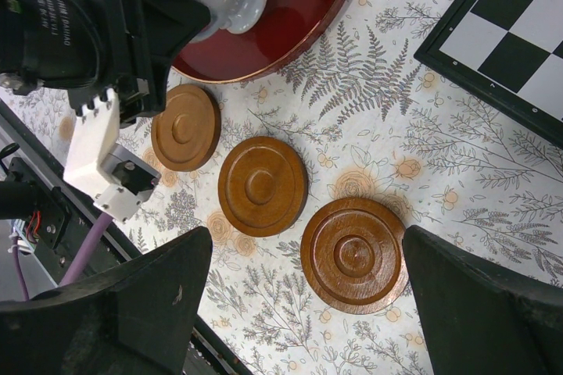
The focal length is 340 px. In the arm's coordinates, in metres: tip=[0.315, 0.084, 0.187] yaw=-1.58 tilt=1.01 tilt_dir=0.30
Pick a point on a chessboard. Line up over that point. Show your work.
Chessboard: pixel (554, 63)
Going straight down, the gripper lands at: (394, 222)
Offset right in the picture ≈ 0.122 m
Offset up in the picture ≈ 0.117 m
Picture right, in the arm's axes = (cos(yaw), sin(yaw)) = (cos(-1.58), sin(-1.58)) = (-0.009, -1.000)
Picture up, in the arm's axes = (-sin(yaw), cos(yaw)) = (1.000, -0.009)
Move = offset right × picture right + offset up × picture up = 0.122 × (-0.009, -1.000) + 0.117 × (1.000, -0.009) = (0.116, -0.123) m
Goal = tip + move = (0.315, 0.084) + (0.116, -0.123) = (0.431, -0.039) m
Length of the move = √(0.116² + (-0.123)²) = 0.169 m
Lined up already (within 0.02 m)? 0.169 ≥ 0.02, so no
